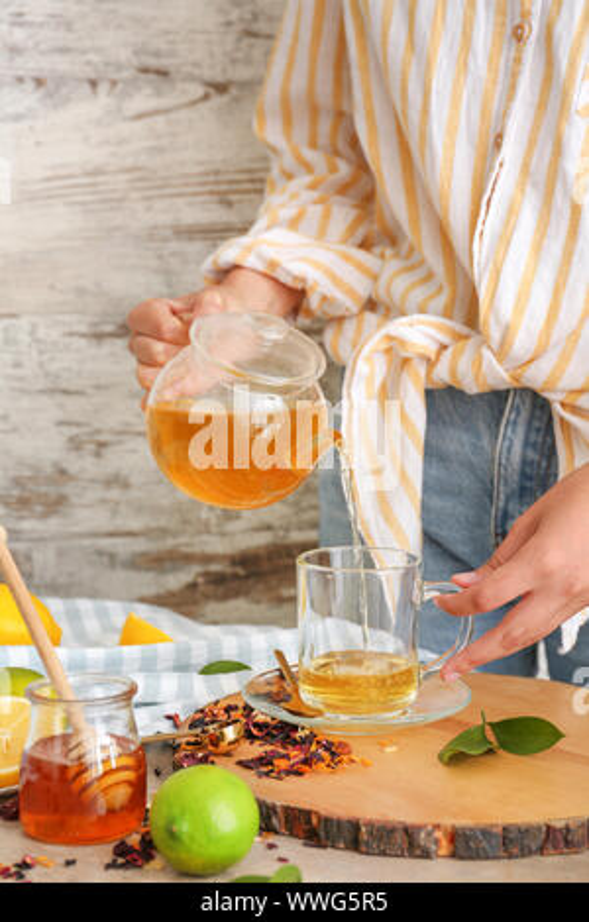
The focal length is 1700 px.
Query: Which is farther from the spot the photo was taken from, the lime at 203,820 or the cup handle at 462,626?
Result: cup handle
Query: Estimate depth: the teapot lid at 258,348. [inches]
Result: 44.0
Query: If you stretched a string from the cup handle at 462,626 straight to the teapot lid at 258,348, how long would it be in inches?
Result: 8.9
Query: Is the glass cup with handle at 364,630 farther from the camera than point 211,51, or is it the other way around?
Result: point 211,51
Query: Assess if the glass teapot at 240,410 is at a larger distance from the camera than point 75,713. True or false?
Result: true
